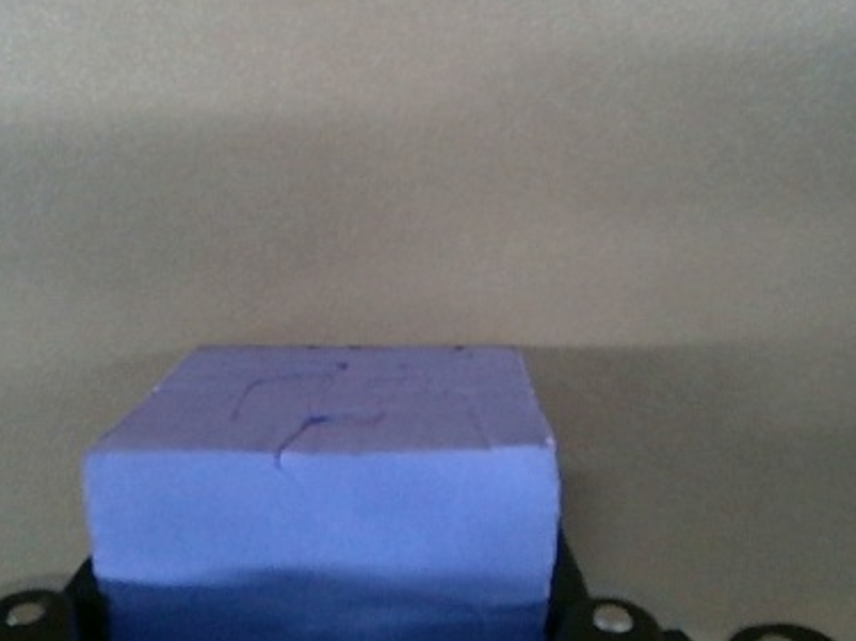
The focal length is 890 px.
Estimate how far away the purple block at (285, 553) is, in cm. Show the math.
Real span ≈ 6.0 cm
Opposite edges: (94, 553), (553, 553)
Span in pixels = 553 − 94 = 459 px
Distance from the camera = focal length × real span ÷ span in pixels = 890 × 6.0 ÷ 459 = 11.6 cm
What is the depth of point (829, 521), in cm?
16.8
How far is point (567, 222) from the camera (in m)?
0.159
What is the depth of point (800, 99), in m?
0.152
